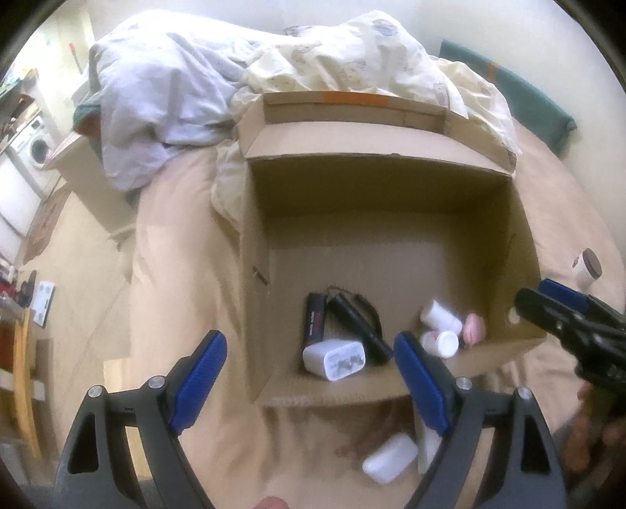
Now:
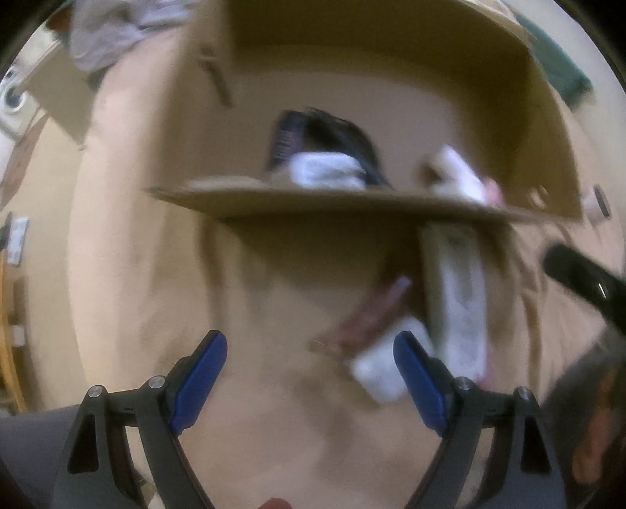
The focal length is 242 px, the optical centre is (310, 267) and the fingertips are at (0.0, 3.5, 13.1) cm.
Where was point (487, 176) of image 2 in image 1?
[471, 309]
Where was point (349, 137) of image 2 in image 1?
[358, 312]
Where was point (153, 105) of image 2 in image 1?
[200, 260]
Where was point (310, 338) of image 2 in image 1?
[335, 448]
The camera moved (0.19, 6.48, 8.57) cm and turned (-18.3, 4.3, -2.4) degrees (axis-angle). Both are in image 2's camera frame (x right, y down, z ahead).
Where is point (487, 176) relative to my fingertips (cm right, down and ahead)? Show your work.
Match in image 1: (471, 309)
Lens distortion: too large to triangulate
Estimated depth ≈ 17.8 cm
Right of the camera ≈ 17.4 cm
Down from the camera ≈ -9.0 cm
From the fingertips = (right, down, depth) - fingertips = (17.4, -9.0, 17.8) - (0.0, 3.5, 13.1) = (17.4, -12.5, 4.7) cm
Is that point where the fingertips would close? no
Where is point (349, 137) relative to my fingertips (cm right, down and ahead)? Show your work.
Match in image 1: (358, 312)
Lens distortion: too large to triangulate
Estimated depth ≈ 15.4 cm
Right of the camera ≈ 2.8 cm
Down from the camera ≈ -9.4 cm
From the fingertips = (right, down, depth) - fingertips = (2.8, -9.4, 15.4) - (0.0, 3.5, 13.1) = (2.8, -12.9, 2.3) cm
Is that point where the fingertips would close? no
